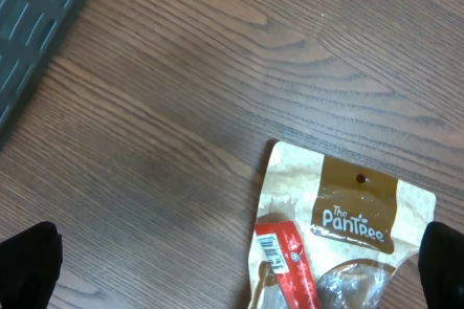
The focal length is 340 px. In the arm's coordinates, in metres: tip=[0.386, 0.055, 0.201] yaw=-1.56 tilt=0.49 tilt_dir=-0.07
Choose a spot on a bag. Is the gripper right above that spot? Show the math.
Bag: pixel (349, 215)
Spot straight below the gripper: (222, 166)
Offset right in the image ≈ 0.108 m
Offset up in the image ≈ -0.038 m
Image right, in the arm's axes = (cos(yaw), sin(yaw)) = (cos(-1.56), sin(-1.56)) = (0.011, -1.000)
Image up, in the arm's axes = (-sin(yaw), cos(yaw)) = (1.000, 0.011)
Move = offset right × image right + offset up × image up = 0.108 × (0.011, -1.000) + (-0.038) × (1.000, 0.011) = (-0.037, -0.108) m
Goal = tip + move = (0.386, 0.055) + (-0.037, -0.108) = (0.349, -0.053) m
Distance to move = √((-0.037)² + (-0.108)²) = 0.114 m
Lined up (within 0.02 m)? 0.114 ≥ 0.02, so no
